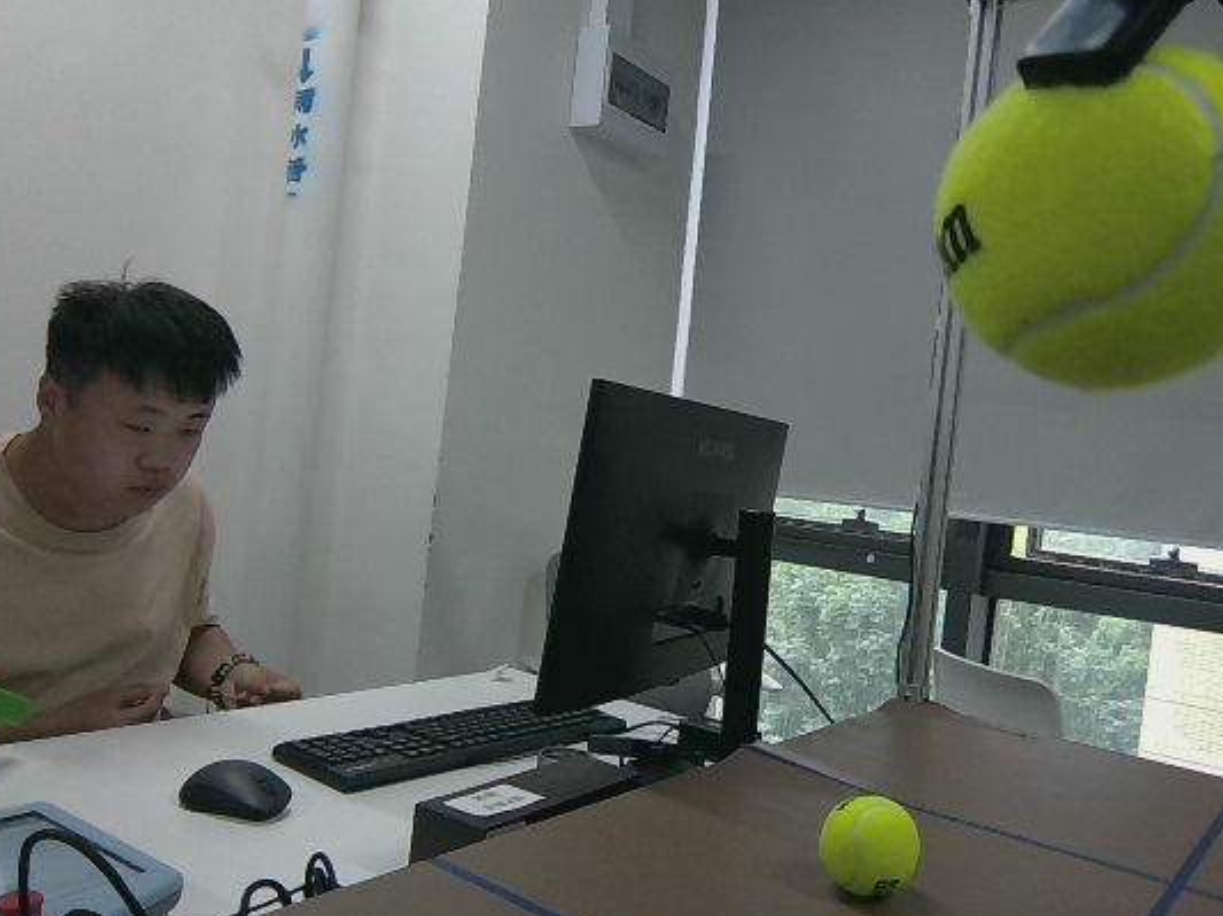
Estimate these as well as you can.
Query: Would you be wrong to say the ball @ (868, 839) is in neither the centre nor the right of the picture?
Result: Yes
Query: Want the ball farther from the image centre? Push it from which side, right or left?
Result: Left
